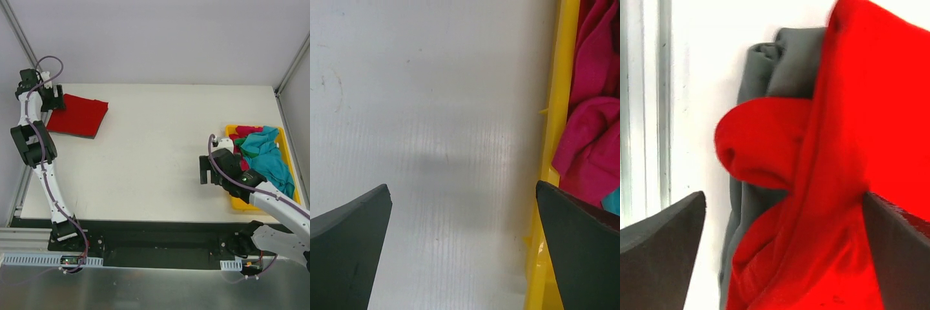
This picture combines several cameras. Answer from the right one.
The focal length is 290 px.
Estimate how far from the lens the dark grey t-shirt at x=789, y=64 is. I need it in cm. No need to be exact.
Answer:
Roughly 14 centimeters.
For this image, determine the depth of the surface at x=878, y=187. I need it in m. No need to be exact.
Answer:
That's 0.14 meters.
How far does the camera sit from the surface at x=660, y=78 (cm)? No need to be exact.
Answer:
Close to 20 centimeters.
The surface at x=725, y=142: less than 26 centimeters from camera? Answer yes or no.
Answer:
Yes
